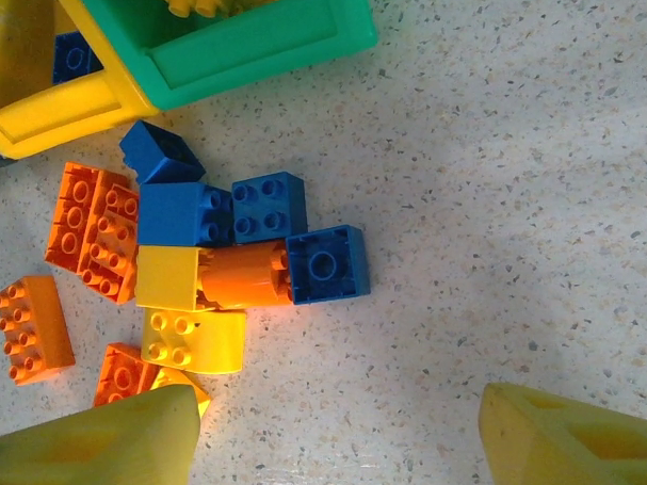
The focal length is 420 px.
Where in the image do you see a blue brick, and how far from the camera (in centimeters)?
[74, 57], 25.5 centimeters

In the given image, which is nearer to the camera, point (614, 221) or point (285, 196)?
point (614, 221)

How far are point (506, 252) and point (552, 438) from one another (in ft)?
0.410

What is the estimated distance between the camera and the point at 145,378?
0.762ft

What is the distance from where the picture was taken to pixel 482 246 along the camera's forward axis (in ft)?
0.598

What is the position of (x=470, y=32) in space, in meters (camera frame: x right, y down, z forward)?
(0.068, -0.097, 0.191)

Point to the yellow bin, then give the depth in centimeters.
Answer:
[53,112], 23.7 centimeters

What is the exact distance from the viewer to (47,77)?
0.287 meters

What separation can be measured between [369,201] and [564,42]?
10.8cm

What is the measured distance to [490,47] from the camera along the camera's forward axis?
18.7 cm

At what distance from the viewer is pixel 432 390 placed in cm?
18.6

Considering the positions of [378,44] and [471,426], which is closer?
[471,426]

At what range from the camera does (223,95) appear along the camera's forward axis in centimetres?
24.3

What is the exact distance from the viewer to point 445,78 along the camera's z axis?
194 mm

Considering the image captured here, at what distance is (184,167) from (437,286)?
0.481 ft

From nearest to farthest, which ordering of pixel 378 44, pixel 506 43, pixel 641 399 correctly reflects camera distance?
pixel 641 399 → pixel 506 43 → pixel 378 44

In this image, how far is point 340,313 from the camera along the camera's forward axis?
0.205m

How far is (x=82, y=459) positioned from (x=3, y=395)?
0.303 metres

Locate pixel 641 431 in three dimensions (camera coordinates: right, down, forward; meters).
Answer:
(0.052, 0.031, 0.066)
